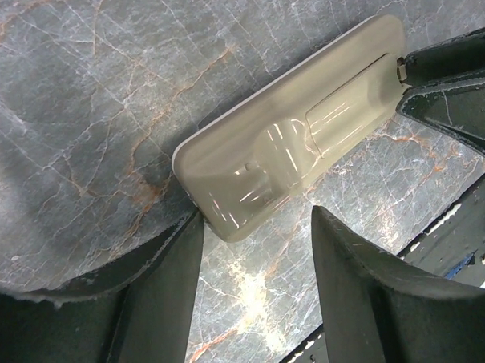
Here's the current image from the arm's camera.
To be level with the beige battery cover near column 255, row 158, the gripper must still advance 1 cm.
